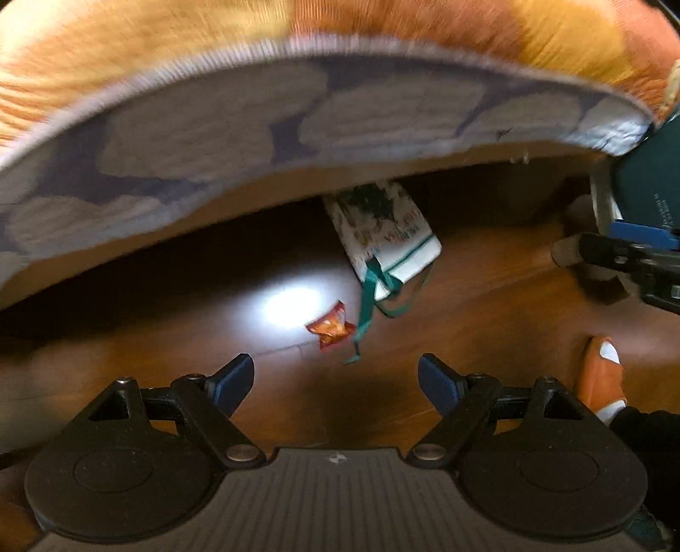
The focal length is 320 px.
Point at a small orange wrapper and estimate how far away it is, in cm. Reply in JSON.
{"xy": [332, 328], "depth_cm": 43.0}
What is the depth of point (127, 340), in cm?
42.2
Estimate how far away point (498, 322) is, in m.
0.45
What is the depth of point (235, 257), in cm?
44.4
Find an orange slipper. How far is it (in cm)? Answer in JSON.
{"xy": [602, 374], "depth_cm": 39.4}
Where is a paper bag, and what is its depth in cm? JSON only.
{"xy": [385, 232], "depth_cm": 43.5}
